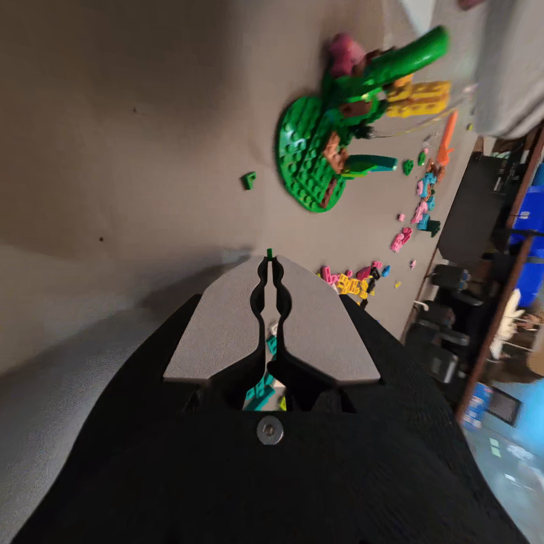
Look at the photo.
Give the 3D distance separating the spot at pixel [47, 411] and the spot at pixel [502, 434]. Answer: I'd say 4229 mm.
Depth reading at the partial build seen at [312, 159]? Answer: I'd estimate 154 mm.
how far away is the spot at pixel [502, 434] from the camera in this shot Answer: 2676 mm.
